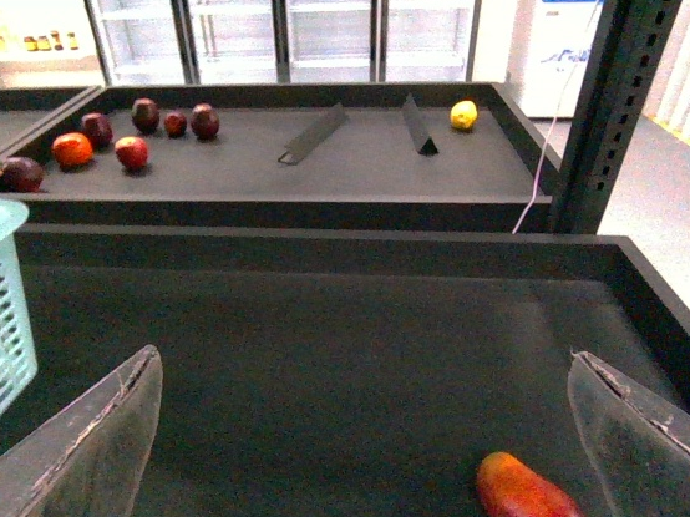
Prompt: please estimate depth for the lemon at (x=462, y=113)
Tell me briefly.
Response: 51.8 inches or so.

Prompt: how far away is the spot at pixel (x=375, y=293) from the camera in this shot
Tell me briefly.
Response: Its depth is about 30.3 inches.

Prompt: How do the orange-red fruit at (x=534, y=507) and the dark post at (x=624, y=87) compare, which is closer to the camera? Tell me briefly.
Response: Should be the orange-red fruit.

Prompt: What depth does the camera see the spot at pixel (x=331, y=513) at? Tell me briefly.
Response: Close to 18.9 inches.

